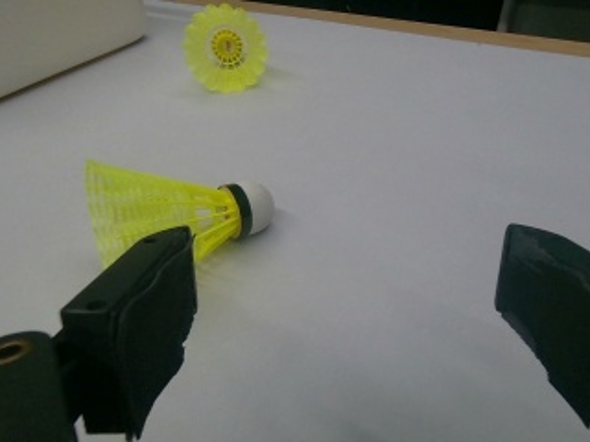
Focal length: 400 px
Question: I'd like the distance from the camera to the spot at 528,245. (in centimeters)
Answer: Approximately 8.3 centimetres.

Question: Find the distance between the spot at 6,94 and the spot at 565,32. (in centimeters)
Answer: Approximately 159.1 centimetres.

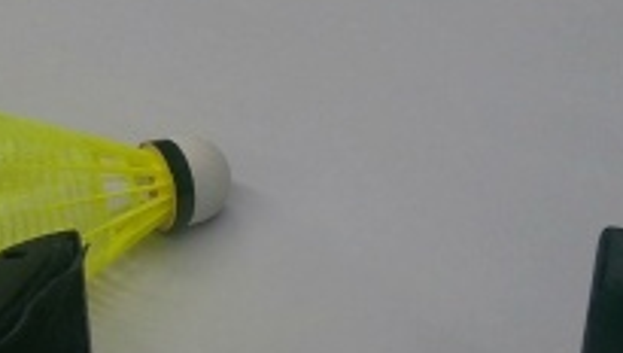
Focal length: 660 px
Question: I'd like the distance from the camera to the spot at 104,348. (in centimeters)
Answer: Approximately 16.8 centimetres.

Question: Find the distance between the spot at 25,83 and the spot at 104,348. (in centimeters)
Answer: Approximately 14.1 centimetres.

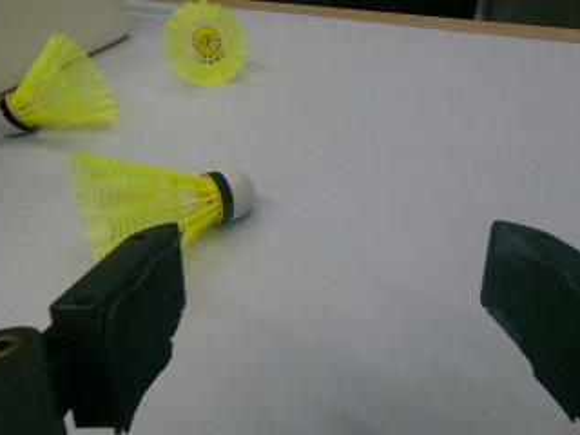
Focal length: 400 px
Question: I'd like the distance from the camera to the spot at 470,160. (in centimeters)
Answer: Approximately 23.5 centimetres.

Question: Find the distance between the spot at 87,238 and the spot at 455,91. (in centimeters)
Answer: Approximately 27.2 centimetres.

